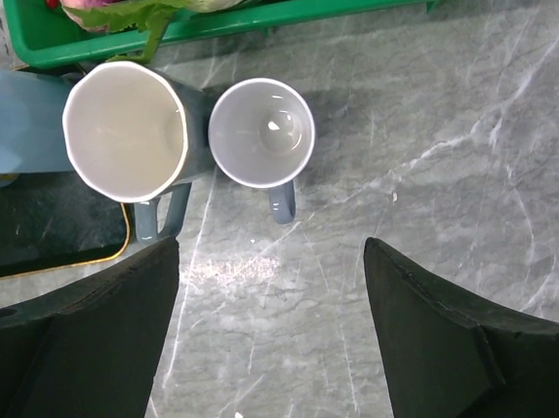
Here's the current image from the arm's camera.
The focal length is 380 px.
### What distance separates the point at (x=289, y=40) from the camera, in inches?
about 12.2 in

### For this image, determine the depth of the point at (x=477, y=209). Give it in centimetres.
about 31.0 cm

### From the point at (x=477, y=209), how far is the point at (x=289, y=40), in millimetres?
about 207 mm

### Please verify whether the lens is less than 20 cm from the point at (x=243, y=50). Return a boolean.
false

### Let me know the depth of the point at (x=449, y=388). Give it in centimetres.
about 7.1 cm

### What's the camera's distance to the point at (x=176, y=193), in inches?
about 11.8 in

